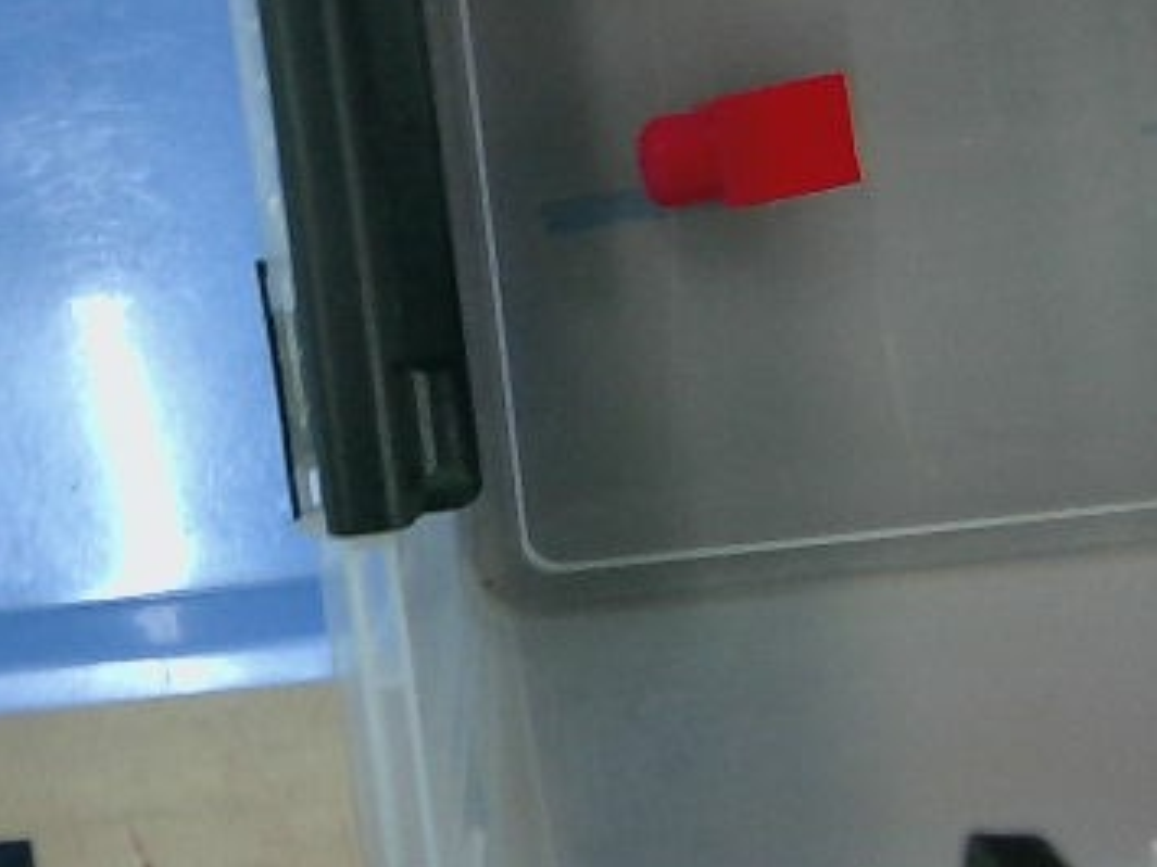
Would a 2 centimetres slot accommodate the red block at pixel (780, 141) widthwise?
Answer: no
